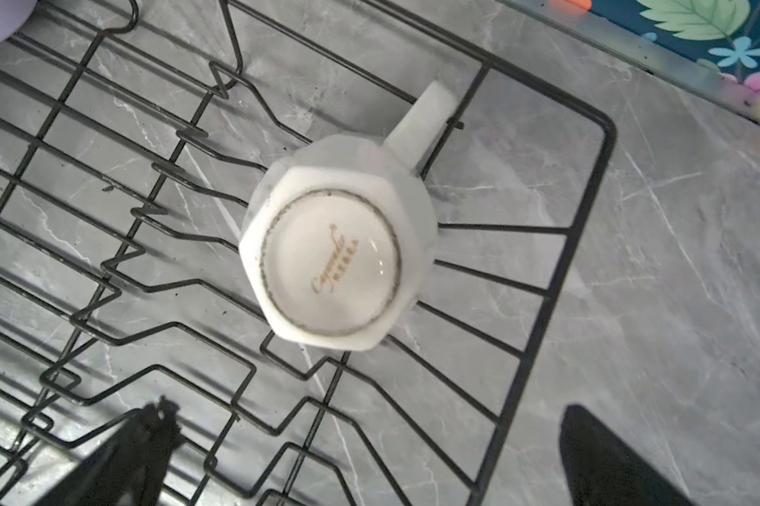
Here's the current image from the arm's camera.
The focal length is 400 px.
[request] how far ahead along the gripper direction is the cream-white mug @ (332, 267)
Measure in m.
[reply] Estimated 0.047 metres.
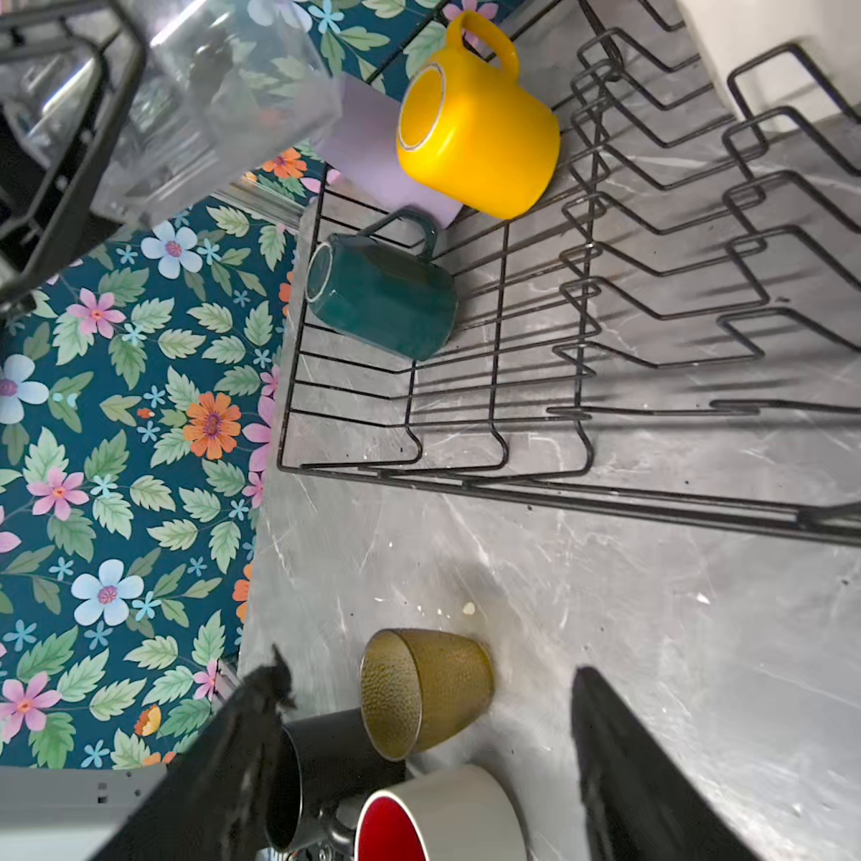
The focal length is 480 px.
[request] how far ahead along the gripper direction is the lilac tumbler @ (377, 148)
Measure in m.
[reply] Estimated 0.379 metres.
